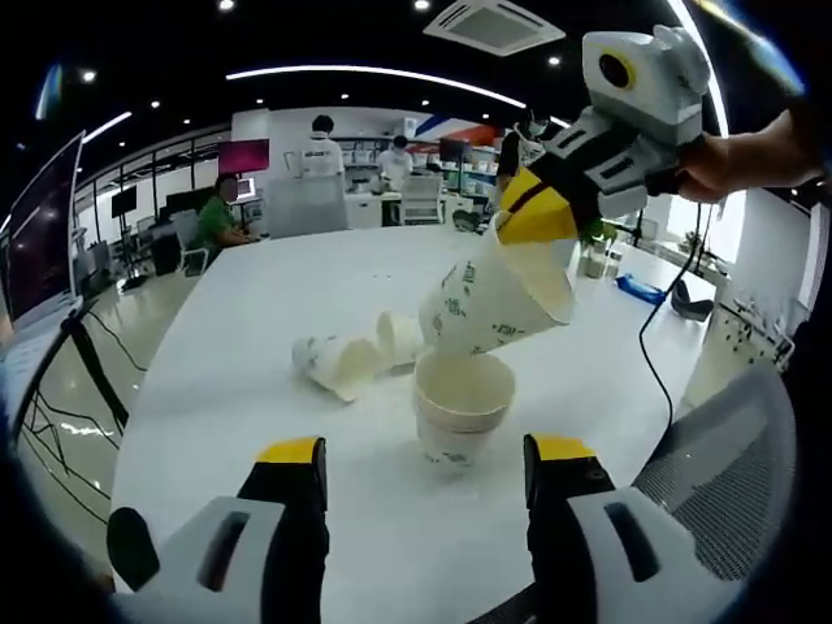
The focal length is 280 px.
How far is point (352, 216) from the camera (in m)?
2.716
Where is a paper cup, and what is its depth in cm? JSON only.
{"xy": [342, 364], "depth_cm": 28.0}
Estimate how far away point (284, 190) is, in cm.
137.7
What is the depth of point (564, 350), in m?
0.402
